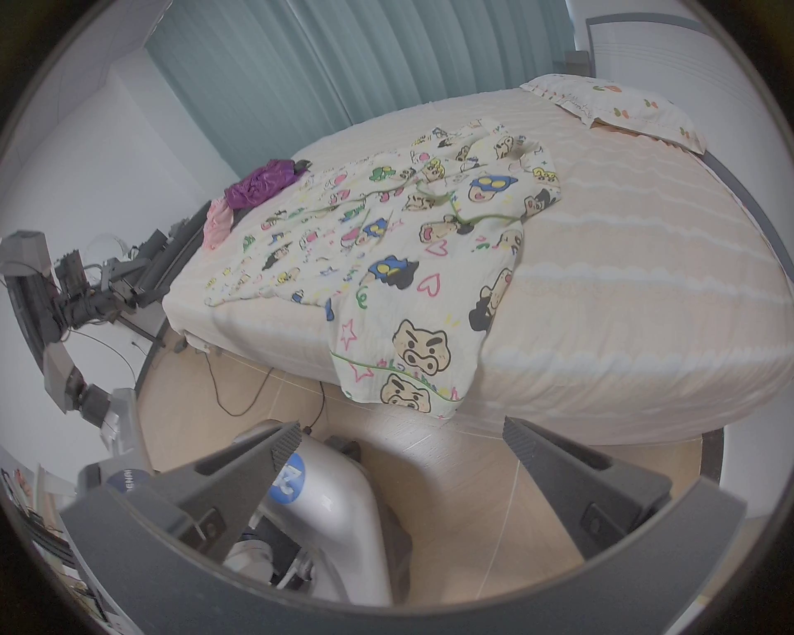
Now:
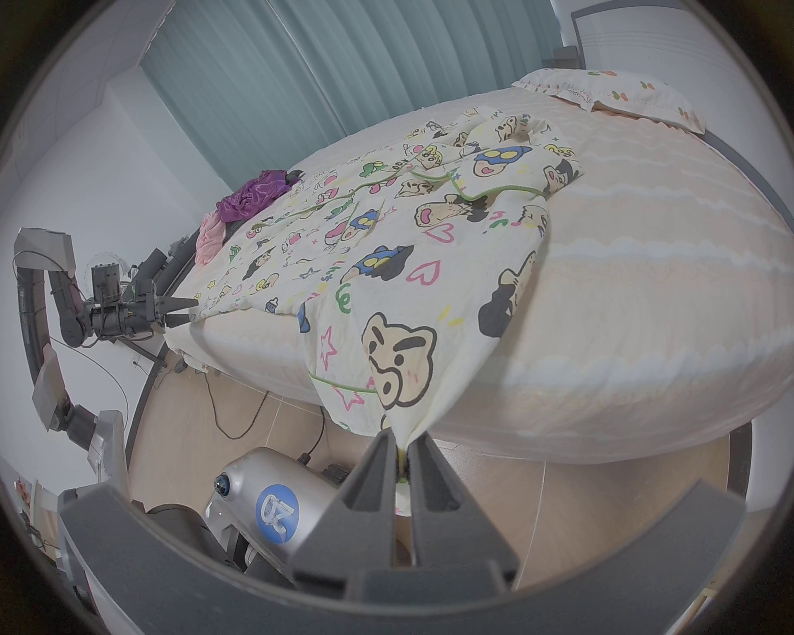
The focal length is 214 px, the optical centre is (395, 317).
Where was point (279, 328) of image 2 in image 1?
[303, 315]
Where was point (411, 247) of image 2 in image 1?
[417, 263]
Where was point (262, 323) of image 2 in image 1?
[286, 310]
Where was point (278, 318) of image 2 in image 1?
[303, 307]
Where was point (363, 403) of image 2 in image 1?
[373, 376]
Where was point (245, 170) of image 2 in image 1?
[250, 152]
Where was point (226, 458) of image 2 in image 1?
[229, 433]
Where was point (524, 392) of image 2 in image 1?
[487, 370]
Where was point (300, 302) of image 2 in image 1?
[326, 297]
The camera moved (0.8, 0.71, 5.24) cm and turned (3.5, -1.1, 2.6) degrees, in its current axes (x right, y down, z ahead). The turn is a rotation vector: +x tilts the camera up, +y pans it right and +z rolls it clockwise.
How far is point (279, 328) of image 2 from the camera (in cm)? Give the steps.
Same point in image 1: (303, 315)
Lens distortion: too large to triangulate
Depth by eye ≈ 18.4 cm
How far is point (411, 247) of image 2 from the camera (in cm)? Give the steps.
Same point in image 1: (417, 263)
Lens distortion: small
Without the rotation = (417, 263) rotated by (-3.5, 1.1, -2.6) degrees = (419, 276)
Shift in y = 276 - 247 = 29 px
Pixels from centre = 276 - 317 = -41 px
Depth = (focal length × move down - pixels from centre × move ahead) / shift = (214 × 0.71 - (-41) × 5.24) / 29 = (151.94 - (-214.84)) / 29 = 366.78 / 29 = 12.6 cm
